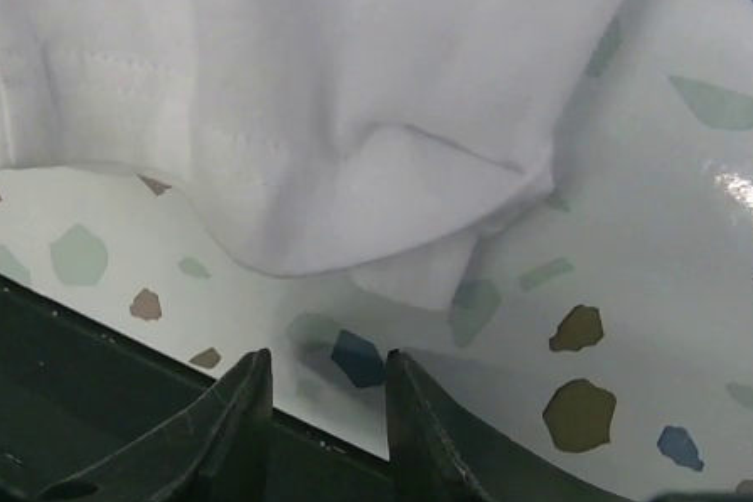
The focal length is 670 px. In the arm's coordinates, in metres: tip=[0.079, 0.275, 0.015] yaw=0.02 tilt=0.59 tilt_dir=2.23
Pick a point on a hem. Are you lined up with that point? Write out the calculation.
Hem: pixel (270, 256)
Going straight down, the gripper lands at: (339, 355)
Gap right in the image: about -0.007 m
Gap up in the image: about 0.030 m
Image right, in the arm's axes = (cos(yaw), sin(yaw)) = (cos(0.02), sin(0.02)) = (1.000, 0.020)
Image up, in the arm's axes = (-sin(yaw), cos(yaw)) = (-0.020, 1.000)
Move = gap right * image right + gap up * image up = -0.007 * (1.000, 0.020) + 0.030 * (-0.020, 1.000) = (-0.008, 0.030) m
Target = tip + move = (0.079, 0.275) + (-0.008, 0.030) = (0.071, 0.305) m
Length of the move = sqrt((-0.008)^2 + 0.030^2) = 0.031 m
Lined up (within 0.02 m)? 0.031 >= 0.02, so no
